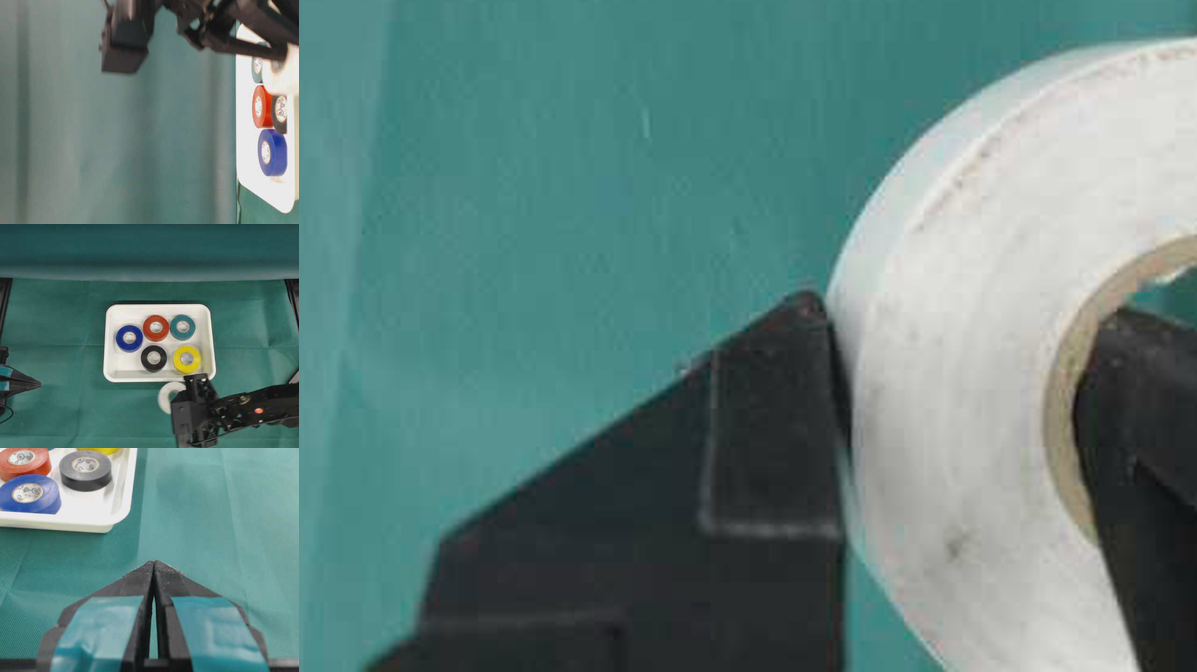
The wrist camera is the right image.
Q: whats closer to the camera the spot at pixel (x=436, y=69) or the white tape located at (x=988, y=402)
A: The white tape located at (x=988, y=402) is closer.
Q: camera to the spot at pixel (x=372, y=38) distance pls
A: Roughly 21.3 cm.
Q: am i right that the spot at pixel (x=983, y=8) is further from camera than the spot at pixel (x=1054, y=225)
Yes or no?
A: yes
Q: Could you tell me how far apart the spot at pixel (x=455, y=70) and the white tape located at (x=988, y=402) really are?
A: Close to 9.8 cm.
